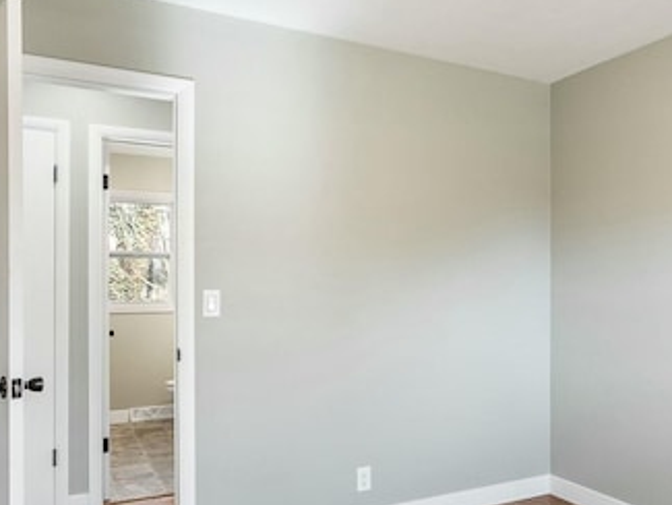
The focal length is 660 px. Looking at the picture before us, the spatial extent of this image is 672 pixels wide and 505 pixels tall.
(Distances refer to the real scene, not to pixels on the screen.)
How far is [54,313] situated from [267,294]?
1.43 metres

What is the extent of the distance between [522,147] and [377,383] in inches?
65.9

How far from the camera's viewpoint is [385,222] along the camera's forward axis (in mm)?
3591

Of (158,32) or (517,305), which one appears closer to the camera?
(158,32)

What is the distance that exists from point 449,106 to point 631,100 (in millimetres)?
1004

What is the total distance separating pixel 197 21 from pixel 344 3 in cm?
69

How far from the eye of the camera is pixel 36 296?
13.4ft

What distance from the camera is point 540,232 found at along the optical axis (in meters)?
3.96

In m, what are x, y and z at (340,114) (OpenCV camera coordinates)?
(0.04, -0.70, 3.51)

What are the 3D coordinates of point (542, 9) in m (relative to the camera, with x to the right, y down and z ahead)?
(0.94, -1.10, 2.94)

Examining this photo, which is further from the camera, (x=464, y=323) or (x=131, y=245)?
(x=131, y=245)

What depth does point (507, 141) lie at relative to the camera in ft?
12.8

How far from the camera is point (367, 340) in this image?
3.52m

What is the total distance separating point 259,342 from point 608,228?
1953 millimetres

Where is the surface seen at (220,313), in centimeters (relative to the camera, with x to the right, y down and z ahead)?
(-52, 29, 325)

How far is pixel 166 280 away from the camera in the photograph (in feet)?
22.4

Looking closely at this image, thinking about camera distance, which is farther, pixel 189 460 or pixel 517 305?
pixel 517 305

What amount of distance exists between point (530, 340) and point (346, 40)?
2.01 meters

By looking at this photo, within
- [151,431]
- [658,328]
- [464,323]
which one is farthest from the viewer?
[151,431]

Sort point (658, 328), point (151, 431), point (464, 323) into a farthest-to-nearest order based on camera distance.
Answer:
point (151, 431)
point (464, 323)
point (658, 328)

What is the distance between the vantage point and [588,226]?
3.65 m

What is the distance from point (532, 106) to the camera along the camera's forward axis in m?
3.99

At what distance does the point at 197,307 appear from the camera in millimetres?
3211
